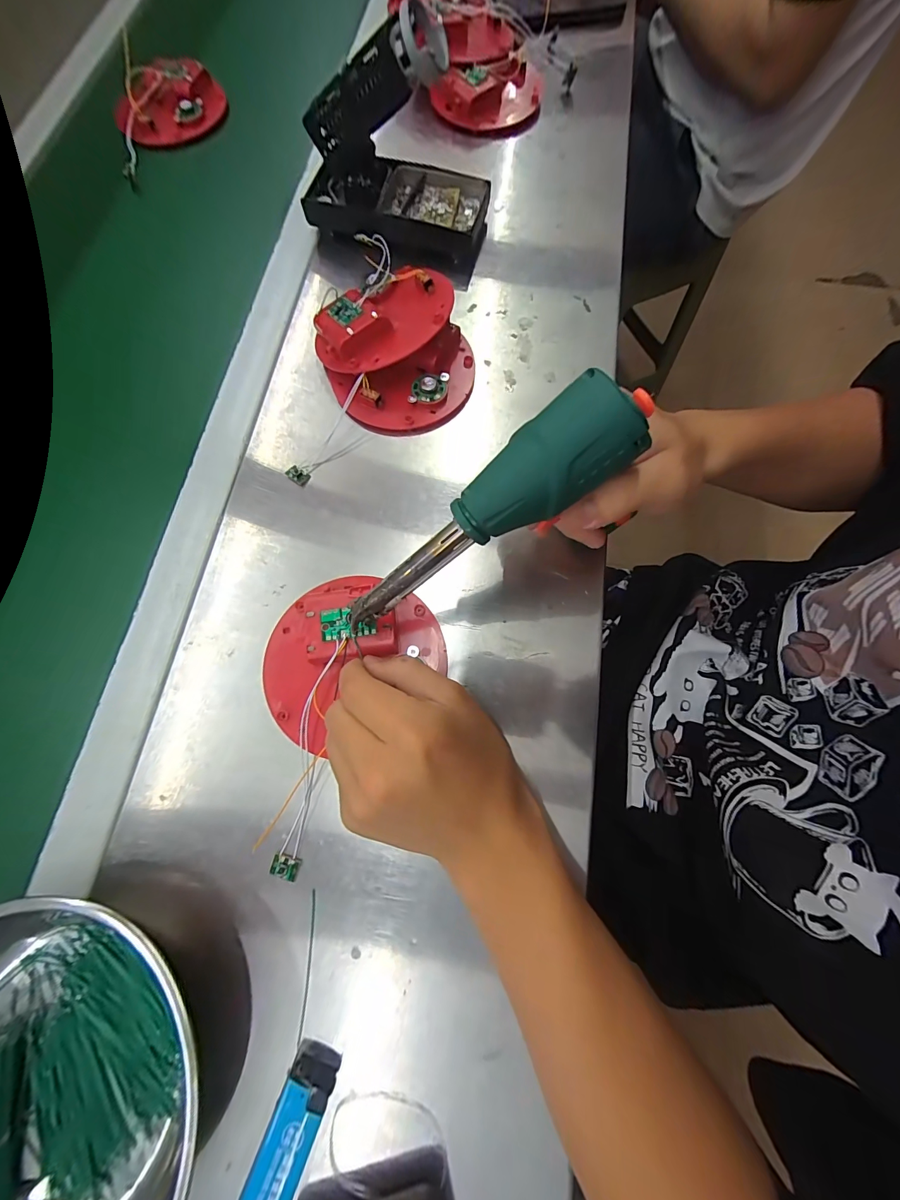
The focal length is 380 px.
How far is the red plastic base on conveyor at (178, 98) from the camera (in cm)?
43.4
